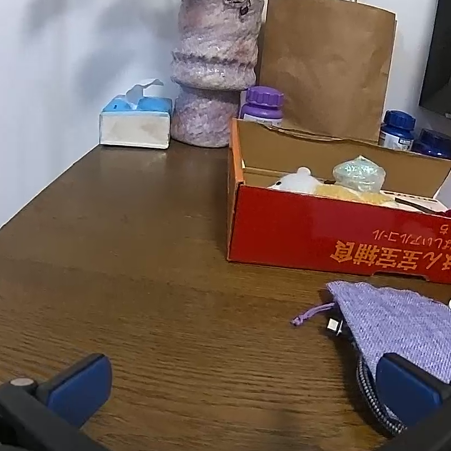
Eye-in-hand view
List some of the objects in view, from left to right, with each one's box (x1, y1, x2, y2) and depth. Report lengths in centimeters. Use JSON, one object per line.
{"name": "blue tissue pack", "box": [100, 79, 173, 149], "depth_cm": 55.2}
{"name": "purple bottle", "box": [240, 86, 284, 126], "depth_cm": 56.7}

